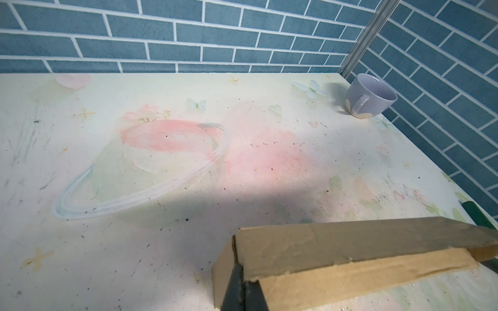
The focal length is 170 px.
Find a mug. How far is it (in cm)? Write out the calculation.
Pixel: (371, 96)
Edges: (356, 117), (381, 80)
Span in the image = √((381 − 356)² + (117 − 80)²) = 45 px
Real span ≈ 12.7 cm
Distance from the camera = focal length × real span ÷ span in the image = 170 × 12.7 ÷ 45 = 48.0 cm
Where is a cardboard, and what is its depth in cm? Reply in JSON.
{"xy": [313, 264], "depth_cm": 8.8}
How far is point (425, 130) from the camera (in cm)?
54.5
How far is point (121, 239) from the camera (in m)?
0.220
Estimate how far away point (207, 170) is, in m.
0.301
